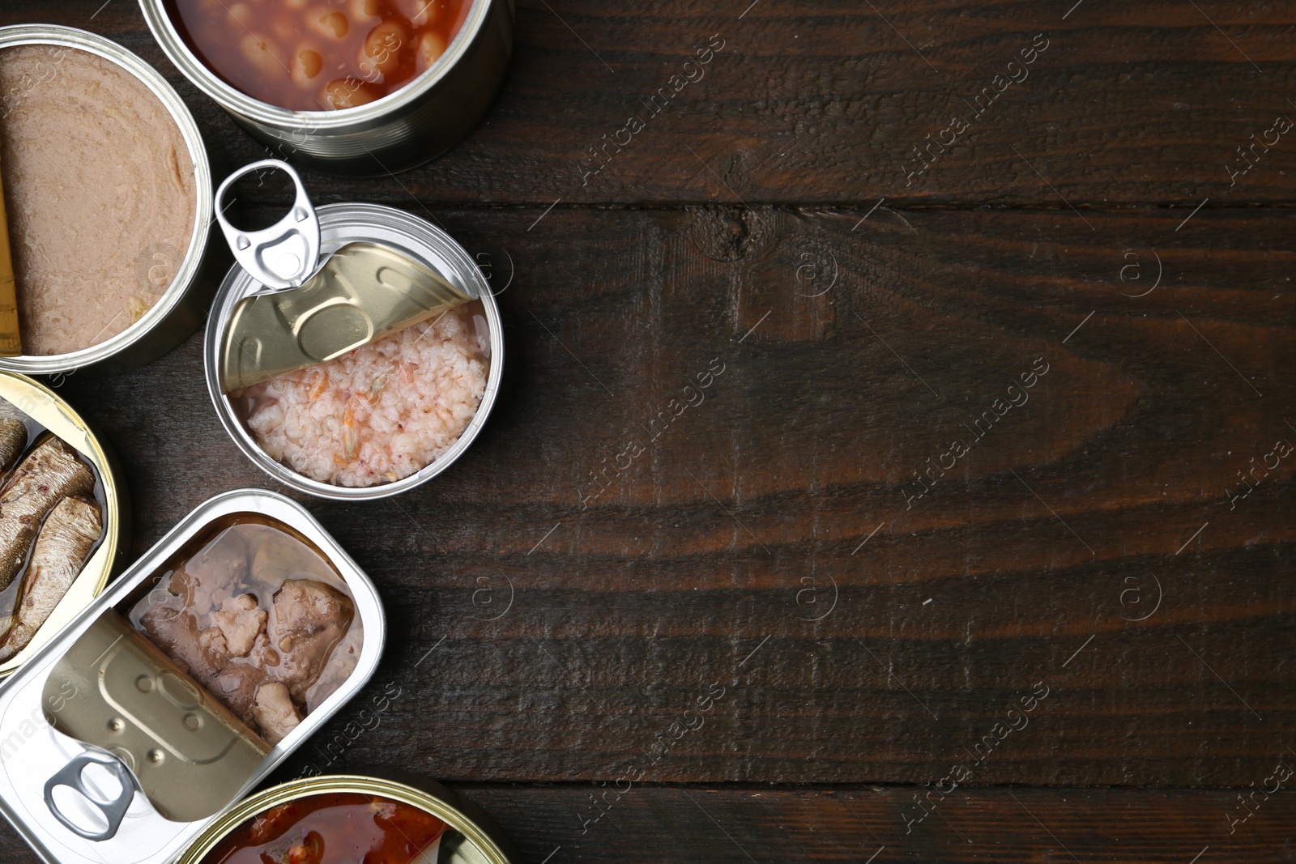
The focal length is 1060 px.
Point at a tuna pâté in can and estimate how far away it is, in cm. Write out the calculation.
Pixel: (351, 347)
Edges: (237, 171), (434, 474)
Span in the image = sqrt((434 - 237)^2 + (474 - 171)^2) = 361 px
Real span: about 10.4 cm
Depth = focal length * real span / span in the image = 1060 * 10.4 / 361 = 30.5 cm
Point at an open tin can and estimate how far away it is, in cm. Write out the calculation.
Pixel: (351, 329)
Edges: (336, 205), (347, 498)
Span in the image = sqrt((347 - 336)^2 + (498 - 205)^2) = 293 px
Real span: about 8.3 cm
Depth = focal length * real span / span in the image = 1060 * 8.3 / 293 = 30.0 cm
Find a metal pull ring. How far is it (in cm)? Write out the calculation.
Pixel: (279, 240)
Edges: (249, 164), (295, 287)
Span in the image = sqrt((295 - 249)^2 + (287 - 164)^2) = 131 px
Real span: about 3.4 cm
Depth = focal length * real span / span in the image = 1060 * 3.4 / 131 = 27.5 cm
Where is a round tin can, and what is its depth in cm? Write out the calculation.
Pixel: (330, 240)
Edges: (256, 462), (445, 232)
Span in the image = sqrt((445 - 256)^2 + (462 - 232)^2) = 298 px
Real span: about 8.6 cm
Depth = focal length * real span / span in the image = 1060 * 8.6 / 298 = 30.6 cm
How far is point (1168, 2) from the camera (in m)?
0.323
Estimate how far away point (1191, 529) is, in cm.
32.7
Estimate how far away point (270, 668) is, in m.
0.311
